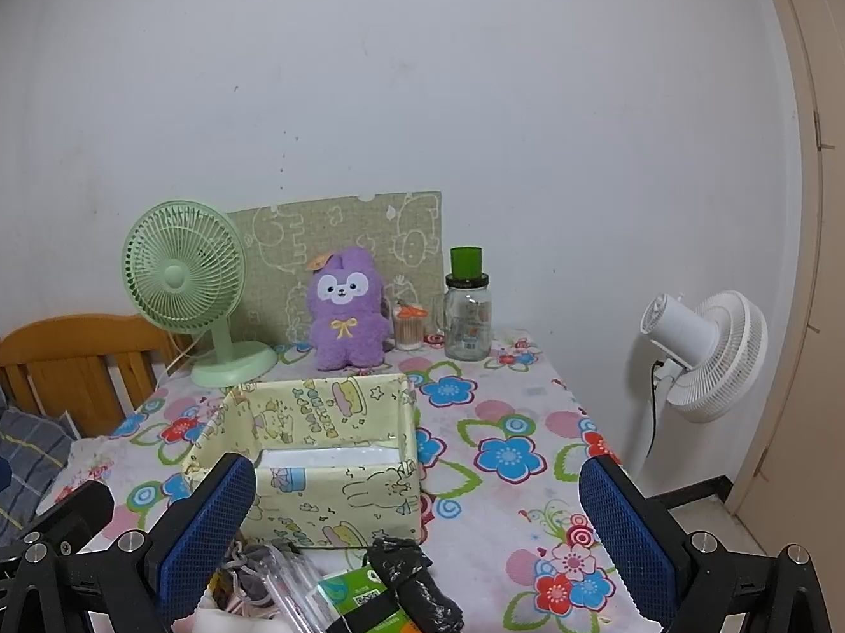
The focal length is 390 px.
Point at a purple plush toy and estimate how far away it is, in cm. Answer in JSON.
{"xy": [346, 307], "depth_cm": 64.6}
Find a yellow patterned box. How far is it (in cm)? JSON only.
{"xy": [324, 450], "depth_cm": 42.8}
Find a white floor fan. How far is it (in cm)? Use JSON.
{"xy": [705, 355], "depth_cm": 61.3}
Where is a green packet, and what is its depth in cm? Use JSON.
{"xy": [368, 616], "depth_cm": 20.7}
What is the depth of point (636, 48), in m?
0.56
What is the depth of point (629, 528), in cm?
7.5
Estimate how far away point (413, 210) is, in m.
0.70
